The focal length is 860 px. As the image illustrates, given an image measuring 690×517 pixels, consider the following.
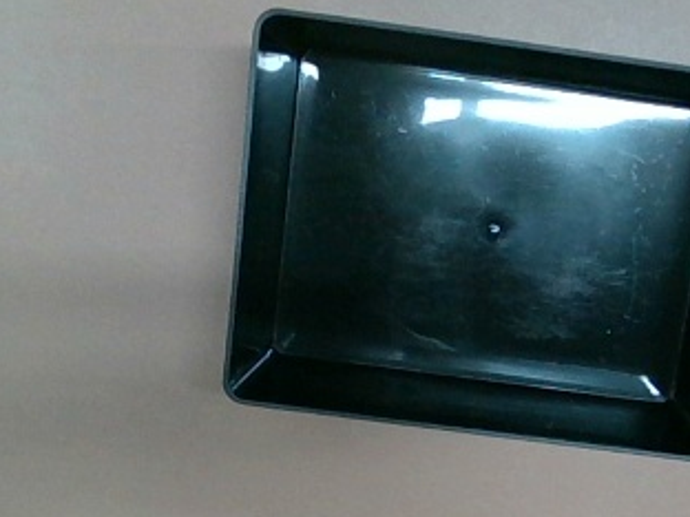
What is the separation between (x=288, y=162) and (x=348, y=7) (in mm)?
115

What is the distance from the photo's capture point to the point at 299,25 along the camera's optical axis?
530 millimetres

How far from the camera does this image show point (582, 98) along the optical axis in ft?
1.946

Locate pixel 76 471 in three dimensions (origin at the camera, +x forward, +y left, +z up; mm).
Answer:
(681, 205, -165)

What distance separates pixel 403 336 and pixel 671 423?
0.660ft

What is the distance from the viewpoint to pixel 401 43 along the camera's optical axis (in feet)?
1.807

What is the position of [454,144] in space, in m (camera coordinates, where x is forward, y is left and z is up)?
(0.611, -0.079, 0.081)

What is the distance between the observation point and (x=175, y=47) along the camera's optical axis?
24.92 inches

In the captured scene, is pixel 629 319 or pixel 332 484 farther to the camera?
pixel 332 484

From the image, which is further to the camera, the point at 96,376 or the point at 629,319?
the point at 96,376

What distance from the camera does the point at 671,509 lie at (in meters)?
0.618

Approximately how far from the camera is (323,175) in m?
0.626

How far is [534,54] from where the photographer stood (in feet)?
1.693

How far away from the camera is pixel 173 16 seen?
2.069 feet

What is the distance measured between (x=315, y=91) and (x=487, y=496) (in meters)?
0.326

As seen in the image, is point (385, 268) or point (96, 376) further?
point (96, 376)

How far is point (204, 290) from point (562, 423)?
279 millimetres

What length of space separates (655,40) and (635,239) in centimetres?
13.9

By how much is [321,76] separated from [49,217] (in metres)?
0.225

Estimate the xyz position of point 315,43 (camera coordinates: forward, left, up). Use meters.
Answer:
(0.578, 0.018, 0.140)

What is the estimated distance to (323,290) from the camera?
2.087ft
